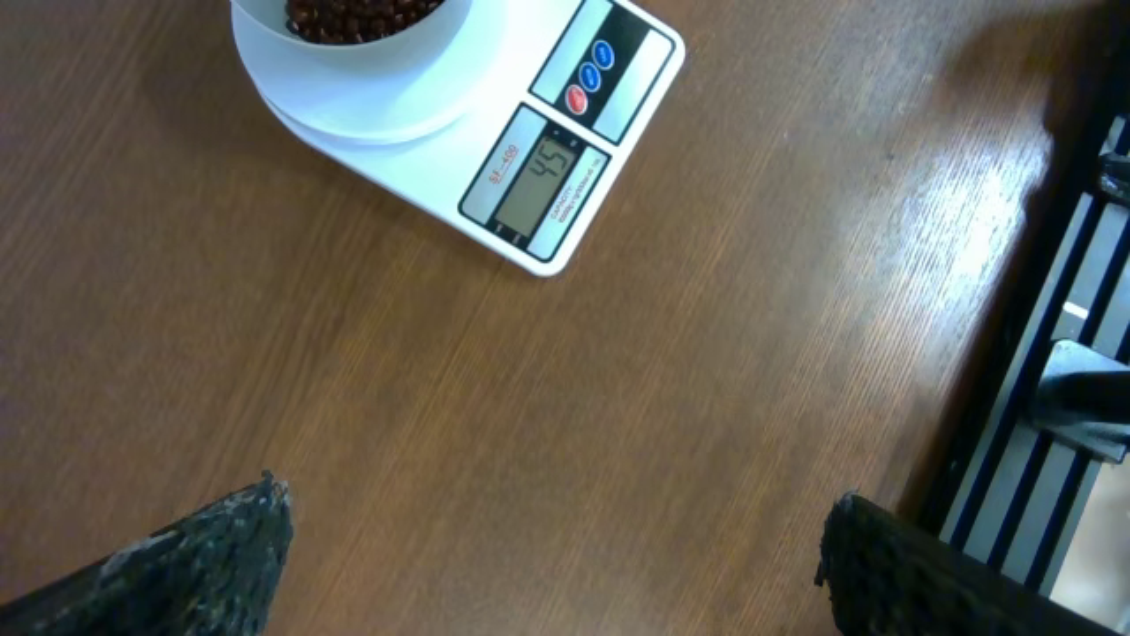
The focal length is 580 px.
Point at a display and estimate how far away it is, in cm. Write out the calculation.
Pixel: (542, 175)
Endpoints: (510, 229), (560, 145)
Apparent span = sqrt((560 - 510)^2 + (229 - 145)^2) = 98 px
True span: about 5.1 cm
Distance from the camera = focal length * true span / apparent span = 580 * 5.1 / 98 = 30.2 cm
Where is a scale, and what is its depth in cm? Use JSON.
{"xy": [484, 112], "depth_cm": 29.7}
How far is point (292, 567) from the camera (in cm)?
29.7
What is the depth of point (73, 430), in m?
0.305
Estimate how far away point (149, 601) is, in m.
0.064
